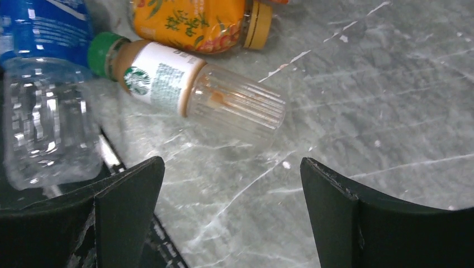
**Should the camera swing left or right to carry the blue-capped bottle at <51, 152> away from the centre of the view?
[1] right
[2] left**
1

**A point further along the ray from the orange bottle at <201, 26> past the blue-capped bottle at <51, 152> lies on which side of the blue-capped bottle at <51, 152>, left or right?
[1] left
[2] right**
1

